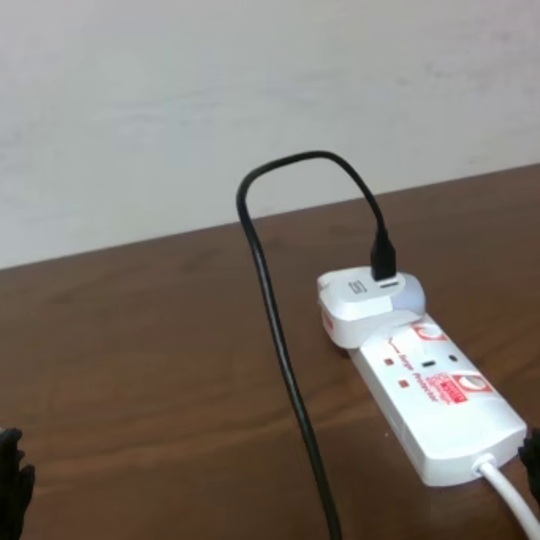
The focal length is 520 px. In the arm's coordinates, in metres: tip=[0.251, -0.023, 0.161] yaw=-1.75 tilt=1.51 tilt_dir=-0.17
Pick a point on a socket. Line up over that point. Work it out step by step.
Socket: pixel (441, 395)
Going straight down, the gripper lands: below the image
Gap right in the image ≈ 0.087 m
Gap up in the image ≈ 0.169 m
Image right, in the arm's axes = (cos(yaw), sin(yaw)) = (cos(-1.75), sin(-1.75)) = (-0.178, -0.984)
Image up, in the arm's axes = (-sin(yaw), cos(yaw)) = (0.984, -0.178)
Move = gap right × image right + gap up × image up = 0.087 × (-0.178, -0.984) + 0.169 × (0.984, -0.178) = (0.151, -0.116) m
Goal = tip + move = (0.251, -0.023) + (0.151, -0.116) = (0.402, -0.139) m
Distance to move = √(0.151² + (-0.116)²) = 0.190 m
Already lined up (within 0.02 m)? 0.190 ≥ 0.02, so no
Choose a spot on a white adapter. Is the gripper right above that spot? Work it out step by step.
White adapter: pixel (366, 304)
Going straight down, the gripper lands: below the image
Gap right in the image ≈ 0.055 m
Gap up in the image ≈ 0.226 m
Image right, in the arm's axes = (cos(yaw), sin(yaw)) = (cos(-1.75), sin(-1.75)) = (-0.178, -0.984)
Image up, in the arm's axes = (-sin(yaw), cos(yaw)) = (0.984, -0.178)
Move = gap right × image right + gap up × image up = 0.055 × (-0.178, -0.984) + 0.226 × (0.984, -0.178) = (0.213, -0.094) m
Goal = tip + move = (0.251, -0.023) + (0.213, -0.094) = (0.464, -0.117) m
Distance to move = √(0.213² + (-0.094)²) = 0.233 m
Lined up (within 0.02 m)? 0.233 ≥ 0.02, so no
